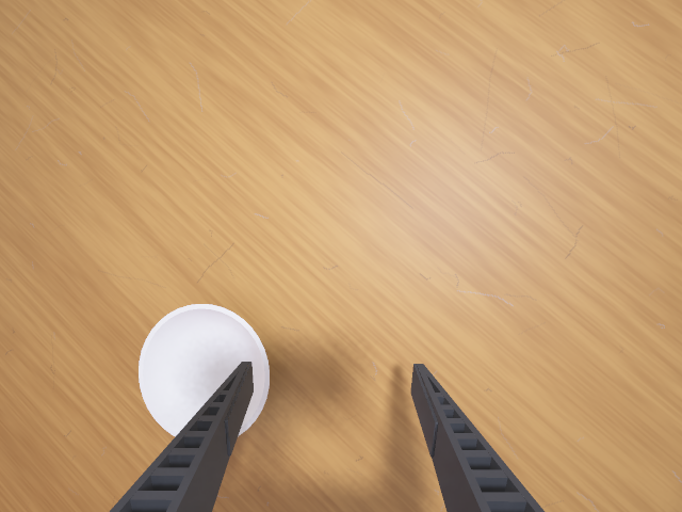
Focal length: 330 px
How far does the camera sit from the bowl located at x=198, y=363? Answer: 212 mm
How far is the spot at x=262, y=220 from the bowl located at x=198, y=363? Answer: 101 mm
For this image, is the spot at x=269, y=147 less than 400 mm away from the camera? Answer: yep
How far back from the lens is the spot at x=369, y=4? Answer: 206 mm
Can you tell how far the spot at x=350, y=83 is from the camera? Answer: 206 mm
Along the viewing direction, how far away is the spot at x=329, y=104? Answer: 208 mm
